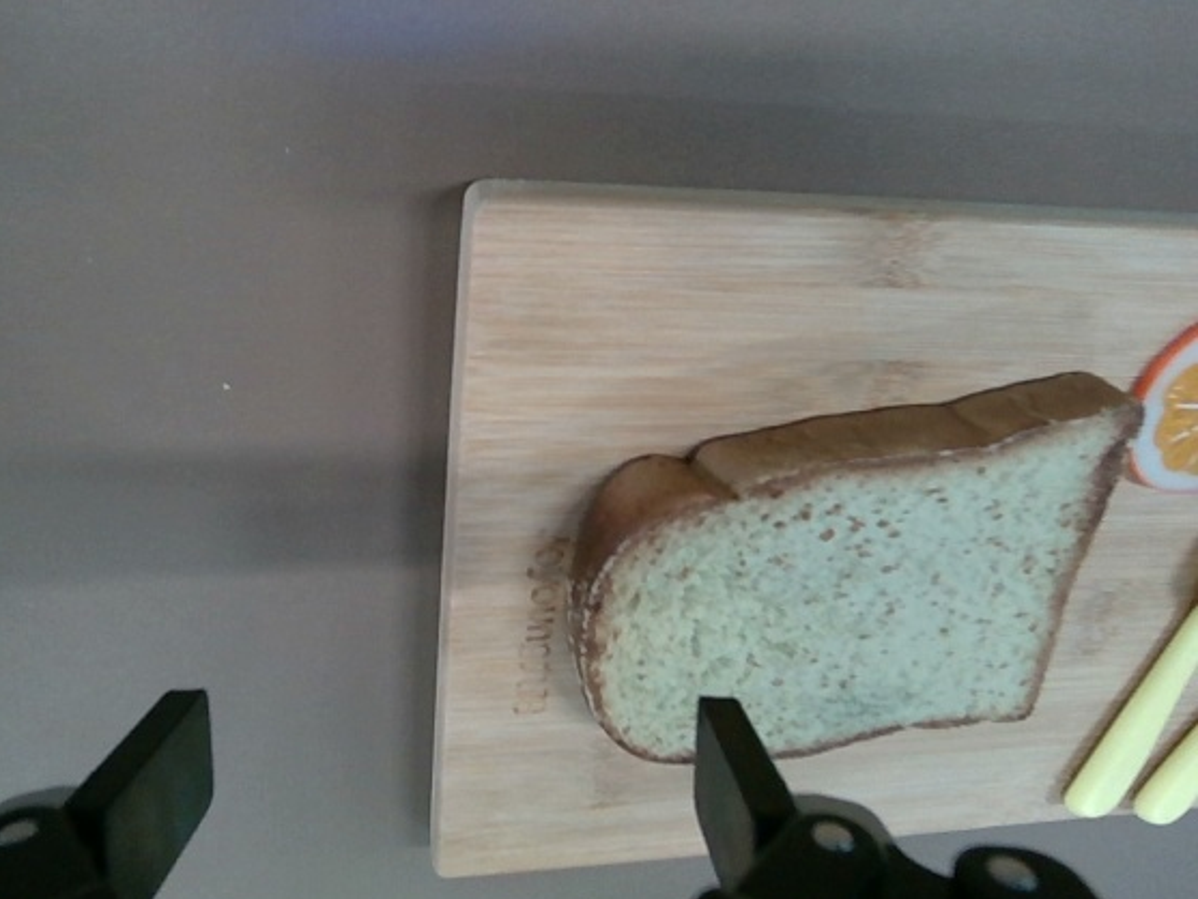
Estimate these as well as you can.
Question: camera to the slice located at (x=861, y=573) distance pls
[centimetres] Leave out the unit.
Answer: 21.9

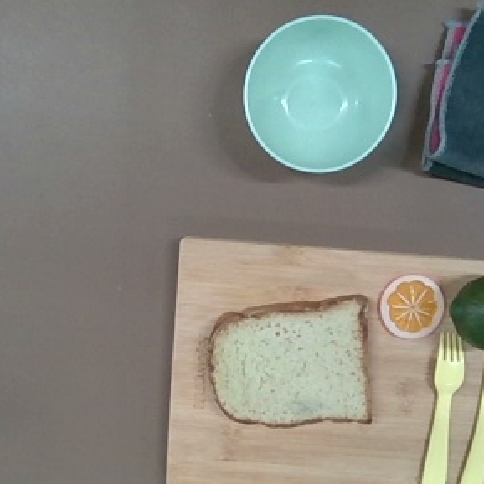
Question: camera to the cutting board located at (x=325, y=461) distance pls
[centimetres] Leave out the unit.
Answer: 60.2

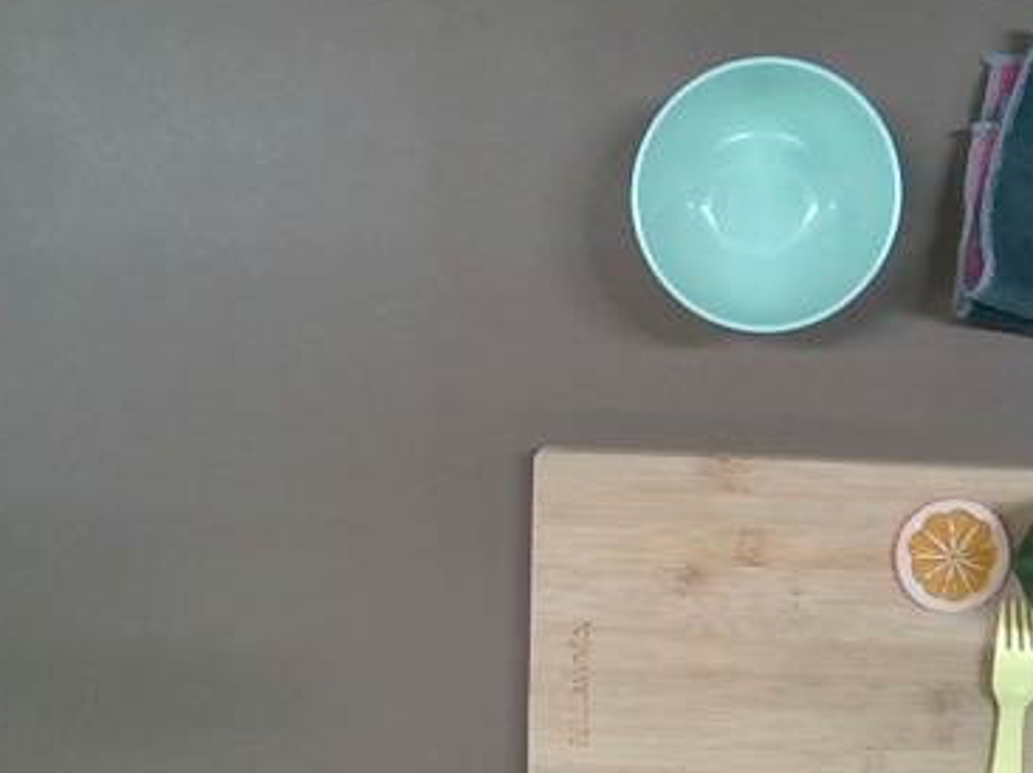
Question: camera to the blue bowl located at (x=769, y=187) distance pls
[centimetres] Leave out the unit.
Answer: 51.9

